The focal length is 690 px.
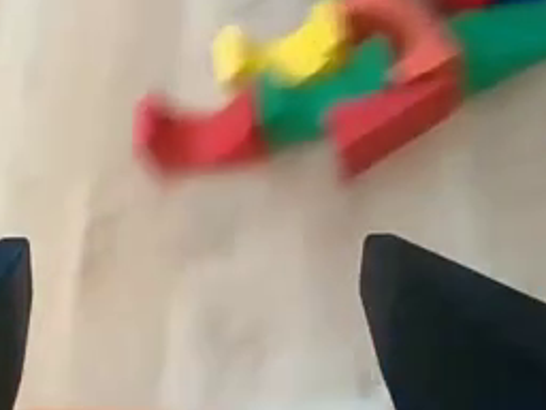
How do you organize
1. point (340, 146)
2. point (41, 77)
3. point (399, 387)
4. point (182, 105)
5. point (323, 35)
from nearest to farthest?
point (399, 387), point (340, 146), point (323, 35), point (182, 105), point (41, 77)

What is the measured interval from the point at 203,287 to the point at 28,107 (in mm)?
160

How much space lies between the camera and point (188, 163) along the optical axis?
1.151 ft

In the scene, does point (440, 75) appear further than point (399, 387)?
Yes

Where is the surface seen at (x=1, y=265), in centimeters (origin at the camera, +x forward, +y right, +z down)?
(8.9, -3.6, 0.8)

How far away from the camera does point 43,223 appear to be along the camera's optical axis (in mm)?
357

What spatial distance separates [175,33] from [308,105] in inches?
4.02

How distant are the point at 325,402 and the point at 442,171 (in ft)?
0.382

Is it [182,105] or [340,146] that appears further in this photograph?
[182,105]

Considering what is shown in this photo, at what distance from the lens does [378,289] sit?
108mm

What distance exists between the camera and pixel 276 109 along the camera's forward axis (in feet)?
1.125

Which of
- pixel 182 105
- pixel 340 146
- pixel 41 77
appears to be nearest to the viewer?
pixel 340 146

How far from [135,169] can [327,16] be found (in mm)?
125

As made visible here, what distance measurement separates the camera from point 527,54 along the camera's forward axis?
13.41 inches

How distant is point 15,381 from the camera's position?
3.63 inches

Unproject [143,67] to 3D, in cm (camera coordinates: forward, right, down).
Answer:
(38.9, -7.5, -7.9)

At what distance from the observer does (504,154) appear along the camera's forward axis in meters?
0.333

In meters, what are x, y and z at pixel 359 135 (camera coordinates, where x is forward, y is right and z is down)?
(0.318, 0.036, -0.031)

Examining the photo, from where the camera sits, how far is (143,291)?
33.2 centimetres

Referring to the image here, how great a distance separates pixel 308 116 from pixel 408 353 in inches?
10.00

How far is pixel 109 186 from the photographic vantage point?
14.16 inches

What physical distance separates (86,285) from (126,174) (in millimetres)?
63
